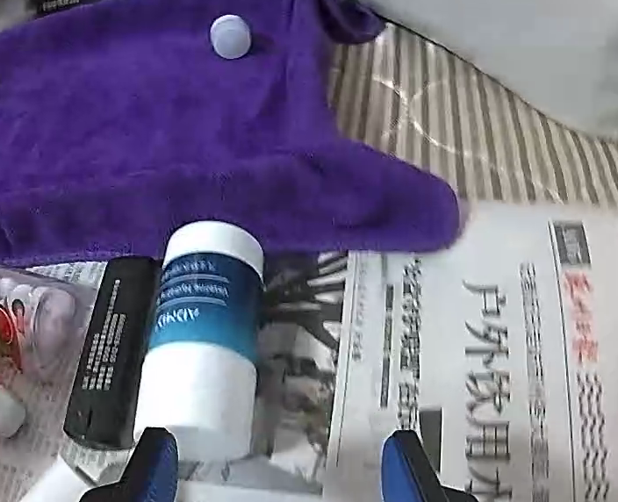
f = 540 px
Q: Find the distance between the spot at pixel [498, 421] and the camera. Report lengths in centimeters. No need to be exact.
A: Its depth is about 16 cm.
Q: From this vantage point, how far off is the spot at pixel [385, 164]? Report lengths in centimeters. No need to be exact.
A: Somewhere near 19 cm.
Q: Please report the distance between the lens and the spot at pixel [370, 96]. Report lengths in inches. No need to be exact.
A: 11 in from the camera.
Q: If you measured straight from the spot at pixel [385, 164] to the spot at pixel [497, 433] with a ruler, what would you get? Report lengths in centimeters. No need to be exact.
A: It's about 10 cm.
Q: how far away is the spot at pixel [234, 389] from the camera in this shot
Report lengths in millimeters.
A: 151 mm.
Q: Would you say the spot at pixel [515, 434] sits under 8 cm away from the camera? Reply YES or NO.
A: NO
